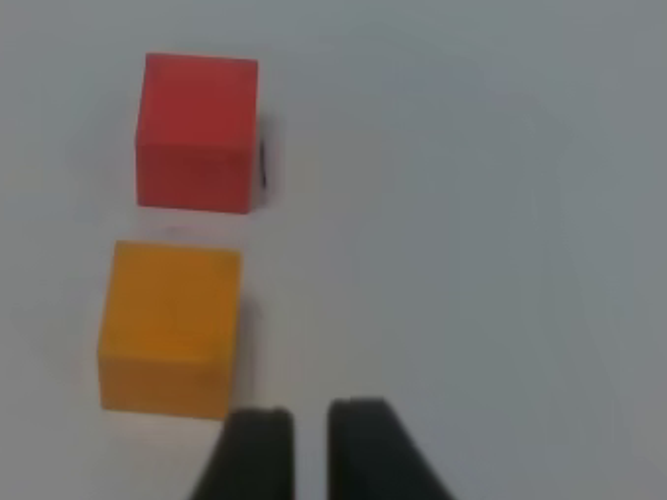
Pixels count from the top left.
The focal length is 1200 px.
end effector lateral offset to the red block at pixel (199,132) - Left by 0.6 inches
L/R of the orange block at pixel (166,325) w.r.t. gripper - Left
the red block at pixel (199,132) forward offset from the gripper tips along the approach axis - 10.9 inches
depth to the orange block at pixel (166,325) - 14.2 inches
